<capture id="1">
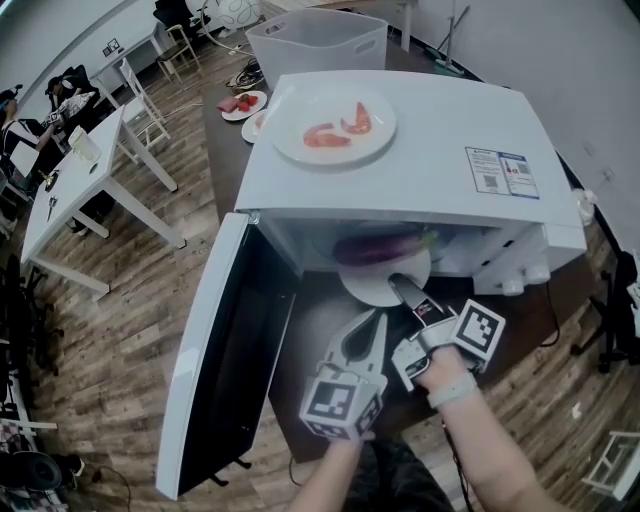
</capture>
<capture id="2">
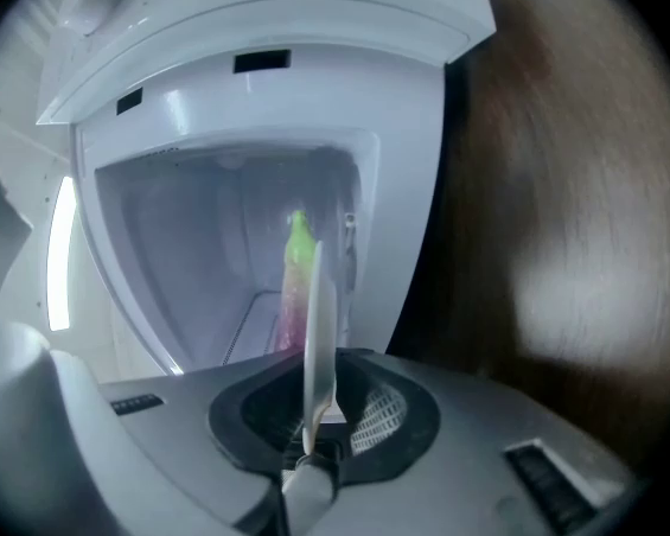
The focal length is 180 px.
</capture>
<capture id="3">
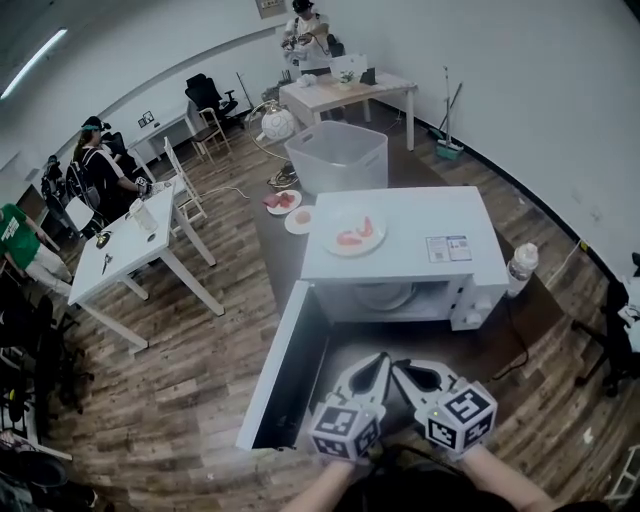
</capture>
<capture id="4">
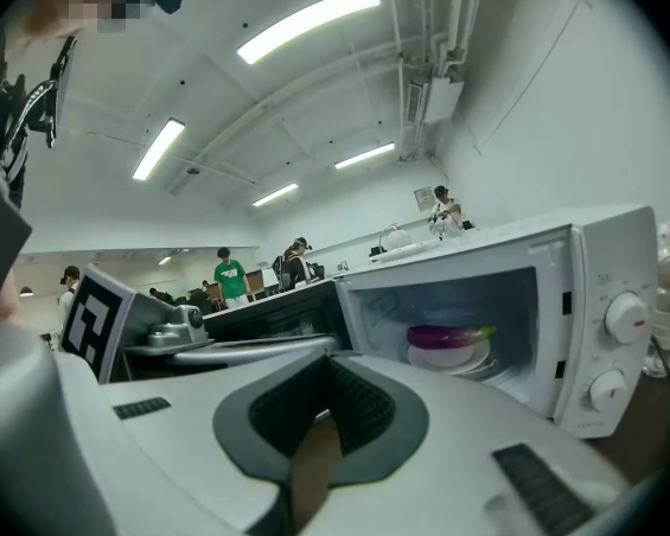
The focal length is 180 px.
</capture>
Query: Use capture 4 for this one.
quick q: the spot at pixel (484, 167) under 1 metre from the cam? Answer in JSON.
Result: {"estimate": false}
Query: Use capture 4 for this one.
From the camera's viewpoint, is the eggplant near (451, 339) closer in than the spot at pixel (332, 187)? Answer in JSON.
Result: {"estimate": true}
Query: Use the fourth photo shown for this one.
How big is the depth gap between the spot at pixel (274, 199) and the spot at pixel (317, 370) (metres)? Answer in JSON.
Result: {"estimate_m": 4.779}
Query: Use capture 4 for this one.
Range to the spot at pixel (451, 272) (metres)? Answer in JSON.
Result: {"estimate_m": 0.188}
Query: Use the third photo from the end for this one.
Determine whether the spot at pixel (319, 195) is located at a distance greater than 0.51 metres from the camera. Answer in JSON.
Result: {"estimate": false}
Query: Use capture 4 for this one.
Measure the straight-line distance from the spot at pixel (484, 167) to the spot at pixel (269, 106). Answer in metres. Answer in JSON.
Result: {"estimate_m": 3.473}
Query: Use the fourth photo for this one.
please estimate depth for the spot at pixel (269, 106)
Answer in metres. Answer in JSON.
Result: {"estimate_m": 1.978}
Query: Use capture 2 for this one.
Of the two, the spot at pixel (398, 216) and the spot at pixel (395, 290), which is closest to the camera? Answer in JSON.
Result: {"estimate": "spot at pixel (398, 216)"}
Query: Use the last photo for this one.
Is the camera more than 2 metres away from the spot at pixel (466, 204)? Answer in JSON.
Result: {"estimate": true}
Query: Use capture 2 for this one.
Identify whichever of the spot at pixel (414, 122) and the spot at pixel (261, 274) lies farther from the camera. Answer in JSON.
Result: {"estimate": "spot at pixel (261, 274)"}
